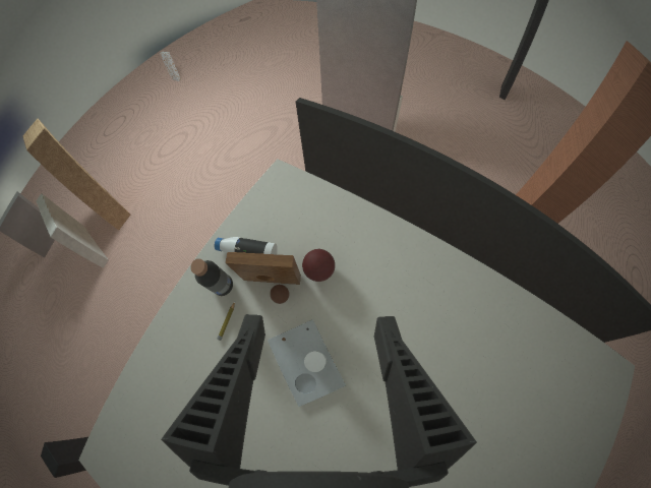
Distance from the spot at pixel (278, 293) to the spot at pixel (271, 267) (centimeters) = 7.0
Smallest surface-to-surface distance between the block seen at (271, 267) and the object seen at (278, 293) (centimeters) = 0.8
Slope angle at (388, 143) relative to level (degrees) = 90
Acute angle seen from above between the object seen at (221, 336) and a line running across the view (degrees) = 70
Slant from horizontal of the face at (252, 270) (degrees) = 89
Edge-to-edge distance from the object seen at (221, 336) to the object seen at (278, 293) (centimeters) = 8.2
